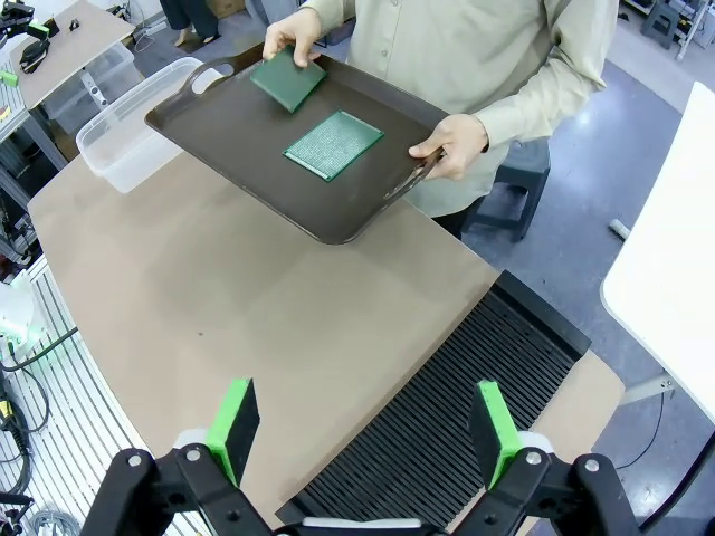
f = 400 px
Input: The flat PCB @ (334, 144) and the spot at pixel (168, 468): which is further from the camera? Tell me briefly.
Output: The flat PCB @ (334, 144).
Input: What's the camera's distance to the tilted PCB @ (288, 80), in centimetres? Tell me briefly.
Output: Approximately 56.1 centimeters.
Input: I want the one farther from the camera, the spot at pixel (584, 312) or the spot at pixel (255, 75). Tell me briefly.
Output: The spot at pixel (584, 312) is the farther one.
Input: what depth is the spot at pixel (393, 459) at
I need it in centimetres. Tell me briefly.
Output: Its depth is about 50.5 centimeters.
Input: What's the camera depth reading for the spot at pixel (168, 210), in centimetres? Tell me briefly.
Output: Somewhere near 70.8 centimeters.
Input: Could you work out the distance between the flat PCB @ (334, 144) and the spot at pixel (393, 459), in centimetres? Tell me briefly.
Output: Around 43.0 centimeters.
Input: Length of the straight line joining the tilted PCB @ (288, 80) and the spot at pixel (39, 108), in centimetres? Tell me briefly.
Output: approx 177.1 centimeters
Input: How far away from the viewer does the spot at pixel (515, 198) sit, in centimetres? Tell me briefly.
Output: 173.0 centimeters from the camera.
